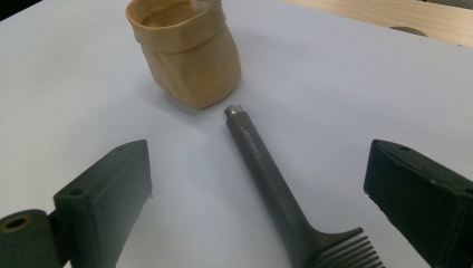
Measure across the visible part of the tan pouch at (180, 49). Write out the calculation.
Actual span ≈ 6.9 cm
Edge pixels: (147, 61), (229, 32)
Apparent span = sqrt((229 - 147)^2 + (61 - 32)^2) = 87 px
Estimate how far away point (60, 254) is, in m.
0.057
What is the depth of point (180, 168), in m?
0.185
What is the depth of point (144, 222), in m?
0.165
